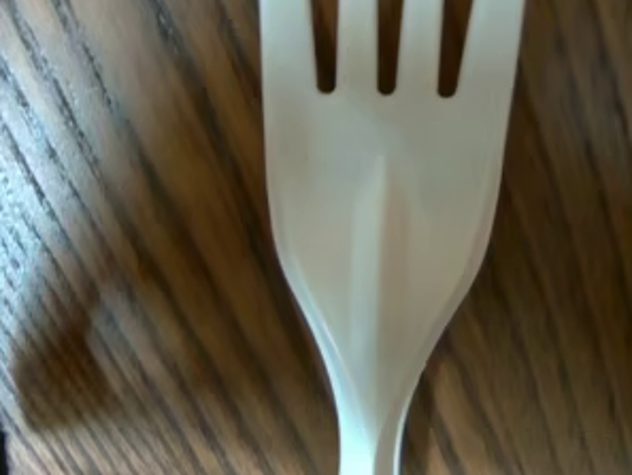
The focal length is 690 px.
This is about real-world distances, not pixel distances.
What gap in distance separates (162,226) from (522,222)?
44 mm

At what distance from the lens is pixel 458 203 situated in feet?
0.266

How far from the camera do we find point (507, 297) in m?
0.086

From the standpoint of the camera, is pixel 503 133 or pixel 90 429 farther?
pixel 90 429

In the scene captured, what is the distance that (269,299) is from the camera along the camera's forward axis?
90 mm

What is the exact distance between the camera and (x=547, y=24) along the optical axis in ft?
0.233

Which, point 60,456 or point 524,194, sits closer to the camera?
point 524,194

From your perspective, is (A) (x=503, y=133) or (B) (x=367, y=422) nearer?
(A) (x=503, y=133)

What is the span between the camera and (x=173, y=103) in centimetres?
7.9

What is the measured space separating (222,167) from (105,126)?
14 millimetres

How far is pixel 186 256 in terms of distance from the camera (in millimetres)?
88

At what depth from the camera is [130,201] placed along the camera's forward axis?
0.280 feet

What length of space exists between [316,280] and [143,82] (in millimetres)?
31

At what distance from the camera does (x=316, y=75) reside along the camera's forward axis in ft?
0.249

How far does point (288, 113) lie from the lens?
78mm

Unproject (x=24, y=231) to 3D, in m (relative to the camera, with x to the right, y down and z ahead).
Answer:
(-0.037, -0.001, 0.089)

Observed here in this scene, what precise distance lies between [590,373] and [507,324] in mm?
14

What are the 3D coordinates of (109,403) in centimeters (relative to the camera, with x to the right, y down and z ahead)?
(-2.9, 2.3, 10.0)

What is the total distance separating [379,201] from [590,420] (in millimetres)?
43

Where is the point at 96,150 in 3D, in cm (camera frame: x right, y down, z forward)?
(-2.6, -1.0, 8.3)
